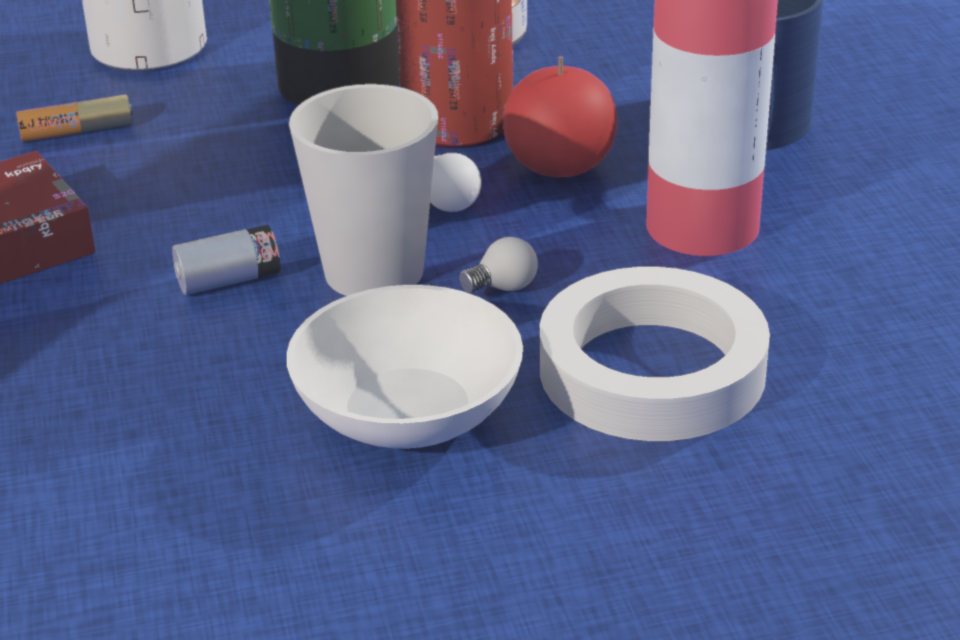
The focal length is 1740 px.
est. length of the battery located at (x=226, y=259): 5 centimetres
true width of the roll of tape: 10 centimetres
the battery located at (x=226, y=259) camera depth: 88 centimetres
